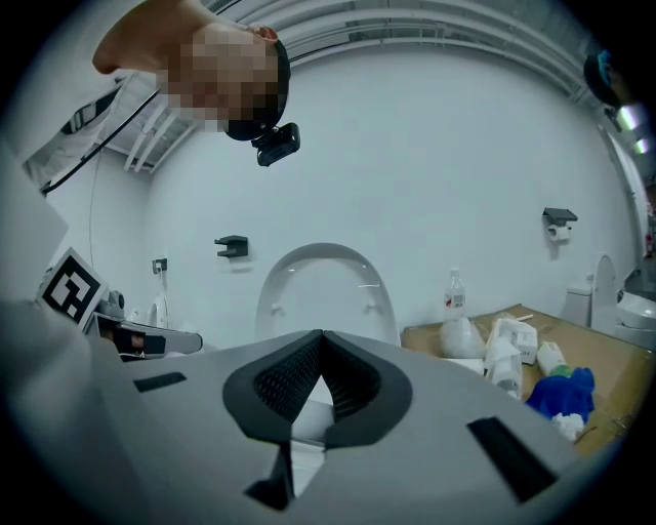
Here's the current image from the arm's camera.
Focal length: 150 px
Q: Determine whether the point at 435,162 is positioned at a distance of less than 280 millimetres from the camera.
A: Nope.
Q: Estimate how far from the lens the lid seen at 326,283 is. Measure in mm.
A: Around 400 millimetres.
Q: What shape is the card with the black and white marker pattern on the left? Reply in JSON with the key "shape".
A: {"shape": "square"}
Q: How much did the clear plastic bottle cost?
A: Can't tell from the photo.
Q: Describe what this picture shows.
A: A fisheye view past a gripper with dark ridged jaws shows a white-walled room with toilets, a person leaning in at the top with their face blurred out, and a brown surface holding a bottle and other items.
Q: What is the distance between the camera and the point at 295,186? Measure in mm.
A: Around 701 millimetres.
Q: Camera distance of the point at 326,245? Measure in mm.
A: Around 397 millimetres.
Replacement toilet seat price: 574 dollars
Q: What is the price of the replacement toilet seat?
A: 574 dollars
